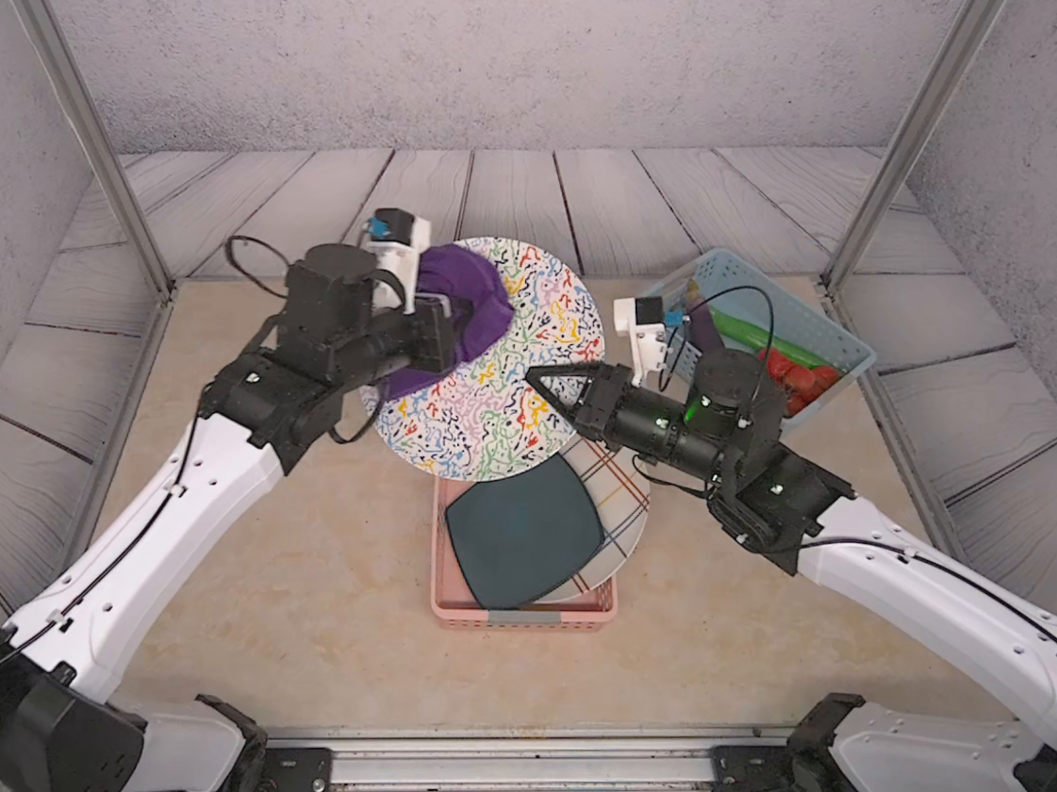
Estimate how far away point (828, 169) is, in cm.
111.1
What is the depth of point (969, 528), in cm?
95.6
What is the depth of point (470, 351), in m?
0.700
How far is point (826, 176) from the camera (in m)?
1.118
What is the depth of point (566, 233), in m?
1.197
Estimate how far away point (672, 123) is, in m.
1.042
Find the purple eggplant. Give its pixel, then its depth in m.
(701, 330), 1.142 m
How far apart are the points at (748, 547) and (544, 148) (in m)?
0.696
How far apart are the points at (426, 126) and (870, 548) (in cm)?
79.4
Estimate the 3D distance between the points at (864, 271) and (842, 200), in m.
0.136
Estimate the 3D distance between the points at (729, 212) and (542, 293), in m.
0.596
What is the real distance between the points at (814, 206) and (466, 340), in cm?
76.7
